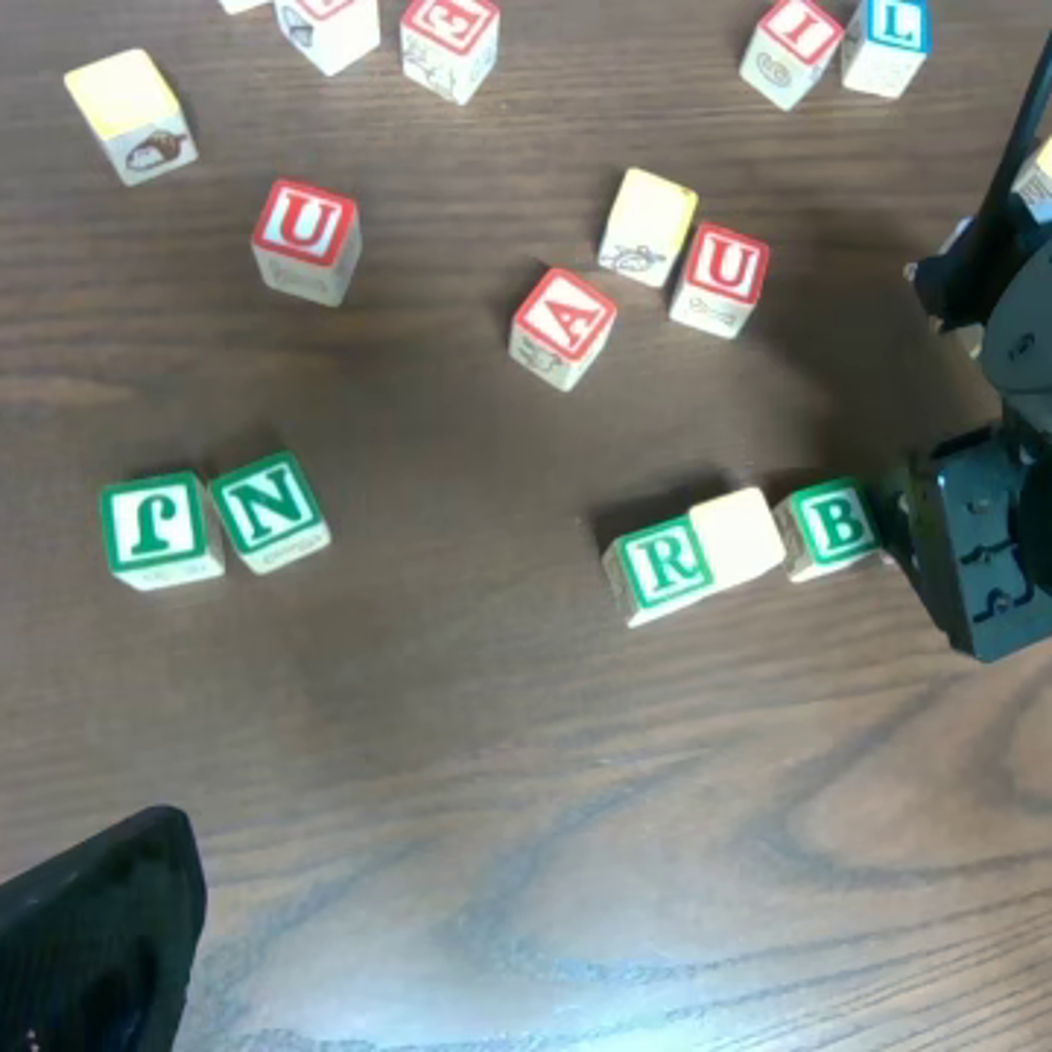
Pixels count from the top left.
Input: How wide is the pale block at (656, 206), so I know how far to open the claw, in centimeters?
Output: Around 3.0 centimeters.
